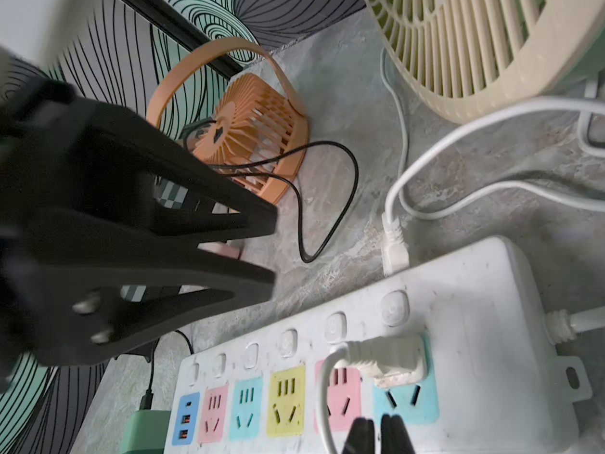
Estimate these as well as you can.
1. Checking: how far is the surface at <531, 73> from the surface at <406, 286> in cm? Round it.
10 cm or so.
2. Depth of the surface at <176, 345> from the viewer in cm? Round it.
Around 43 cm.
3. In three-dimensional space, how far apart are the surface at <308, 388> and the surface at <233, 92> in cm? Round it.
roughly 30 cm
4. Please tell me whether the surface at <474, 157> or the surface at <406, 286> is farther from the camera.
The surface at <474, 157>, it's more distant.
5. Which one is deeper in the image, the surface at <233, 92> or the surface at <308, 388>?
the surface at <233, 92>
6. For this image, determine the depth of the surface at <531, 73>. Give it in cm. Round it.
I'd say 10 cm.
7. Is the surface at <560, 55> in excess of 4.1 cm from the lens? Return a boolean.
true
